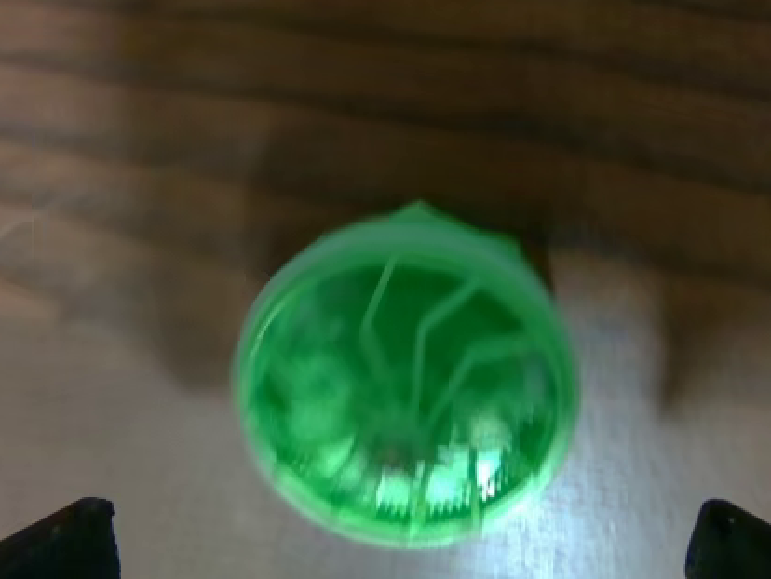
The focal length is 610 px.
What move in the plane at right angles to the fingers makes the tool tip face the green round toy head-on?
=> 3 mm to the right, 27 mm up
